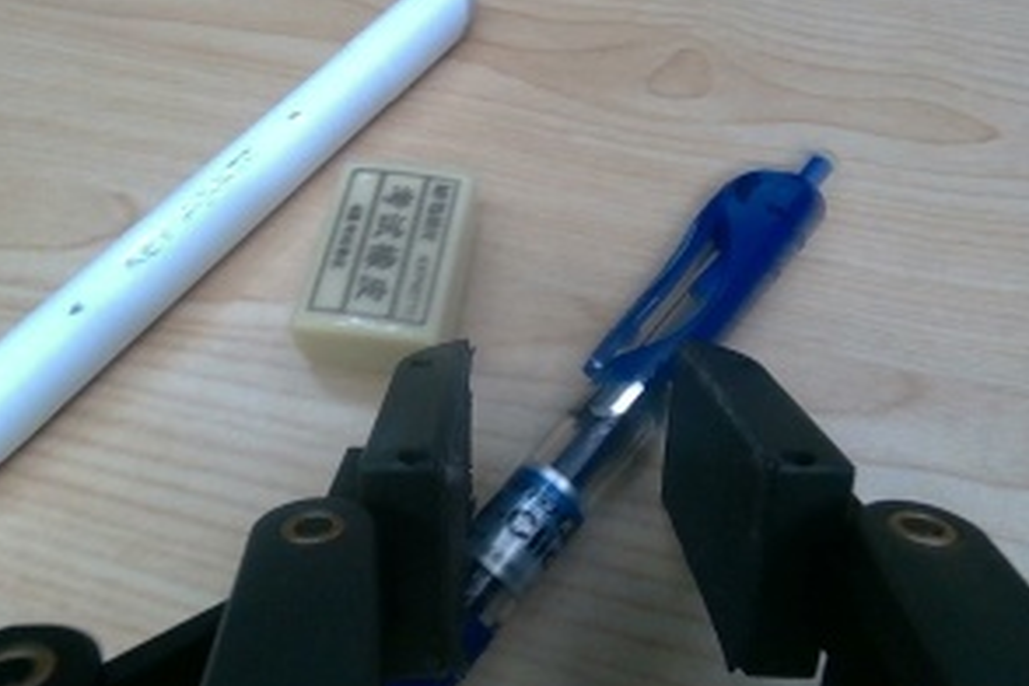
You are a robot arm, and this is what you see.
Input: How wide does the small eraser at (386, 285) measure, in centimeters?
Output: Close to 2.2 cm.
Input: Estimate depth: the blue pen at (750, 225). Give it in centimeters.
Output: It's roughly 10.3 cm from the lens.
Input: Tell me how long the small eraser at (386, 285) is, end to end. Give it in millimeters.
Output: Around 33 mm, longest side.
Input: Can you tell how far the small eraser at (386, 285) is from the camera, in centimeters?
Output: I'd estimate 11.3 cm.
